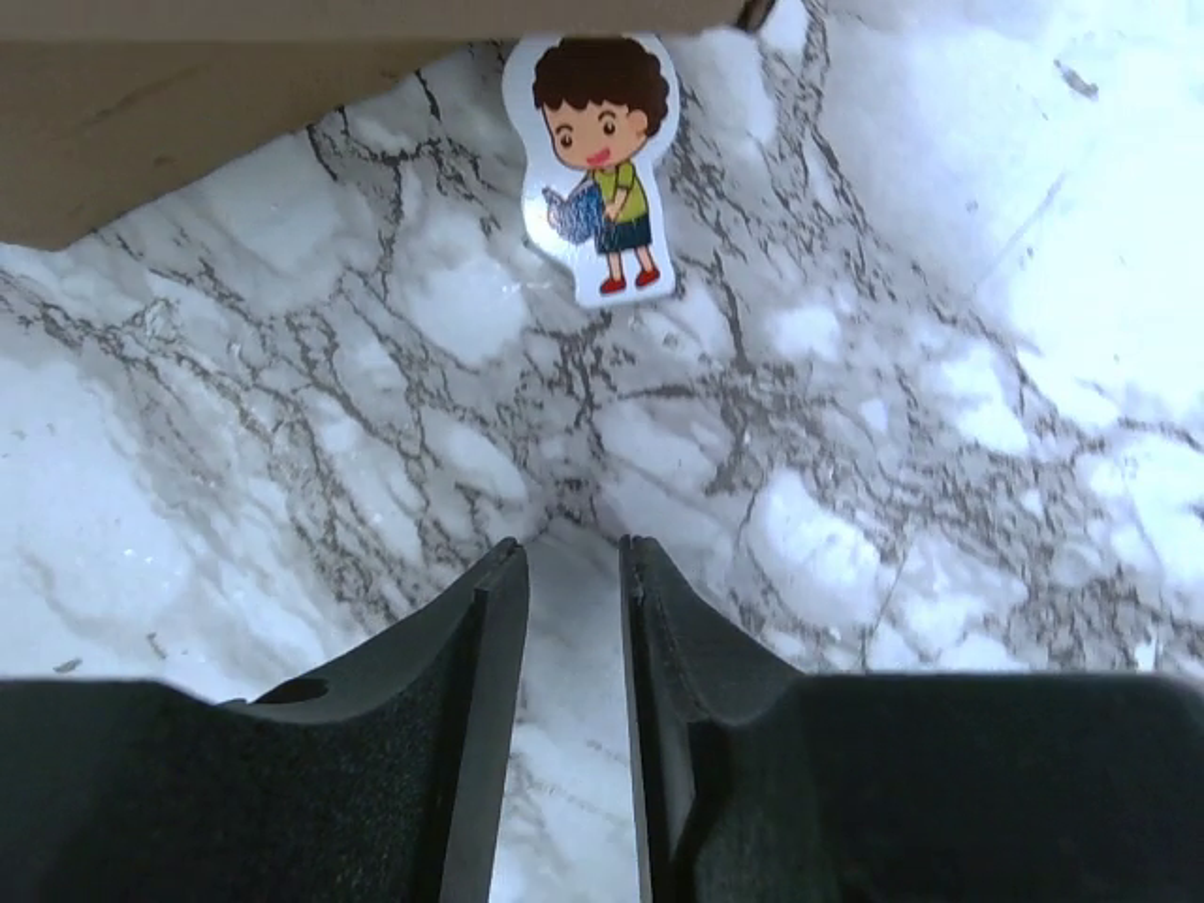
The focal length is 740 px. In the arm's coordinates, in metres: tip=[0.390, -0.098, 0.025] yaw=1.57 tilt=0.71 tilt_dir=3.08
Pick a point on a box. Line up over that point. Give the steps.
Box: at (132, 98)
Where the gripper would land: (572, 540)
Error right in the image ≈ -0.060 m
Error up in the image ≈ 0.075 m
Image right, in the arm's axes = (cos(yaw), sin(yaw)) = (cos(1.57), sin(1.57)) = (0.001, 1.000)
Image up, in the arm's axes = (-sin(yaw), cos(yaw)) = (-1.000, 0.001)
Move = error right * image right + error up * image up = -0.060 * (0.001, 1.000) + 0.075 * (-1.000, 0.001) = (-0.075, -0.060) m
New position = tip + move = (0.390, -0.098) + (-0.075, -0.060) = (0.315, -0.158) m
Distance to move = sqrt((-0.075)^2 + (-0.060)^2) = 0.096 m
Already lined up (within 0.02 m)? 0.096 >= 0.02, so no
